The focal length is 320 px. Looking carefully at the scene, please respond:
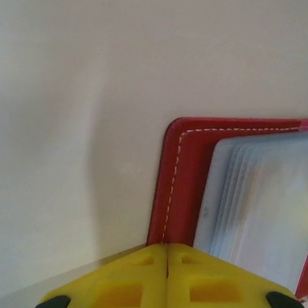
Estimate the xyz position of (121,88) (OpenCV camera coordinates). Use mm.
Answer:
(-7, -14, 70)

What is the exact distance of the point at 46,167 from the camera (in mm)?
66

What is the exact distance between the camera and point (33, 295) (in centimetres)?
7.6

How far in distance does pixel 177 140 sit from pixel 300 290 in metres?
0.13

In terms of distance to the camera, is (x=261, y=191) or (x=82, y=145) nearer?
(x=82, y=145)

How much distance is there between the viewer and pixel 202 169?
0.294 ft

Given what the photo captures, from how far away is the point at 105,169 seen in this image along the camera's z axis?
0.245 ft

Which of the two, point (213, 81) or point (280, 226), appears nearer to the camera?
point (213, 81)

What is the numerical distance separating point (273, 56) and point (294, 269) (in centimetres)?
8.9

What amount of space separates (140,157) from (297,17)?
2.70 inches

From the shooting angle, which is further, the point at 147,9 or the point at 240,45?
the point at 240,45

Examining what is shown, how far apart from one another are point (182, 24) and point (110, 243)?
5.8cm

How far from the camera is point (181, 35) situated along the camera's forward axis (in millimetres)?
74

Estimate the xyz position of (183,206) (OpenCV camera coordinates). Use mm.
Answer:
(9, 15, 91)

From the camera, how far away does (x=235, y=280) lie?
0.230 feet

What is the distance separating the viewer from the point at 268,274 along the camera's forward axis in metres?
0.12

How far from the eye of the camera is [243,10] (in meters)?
0.08
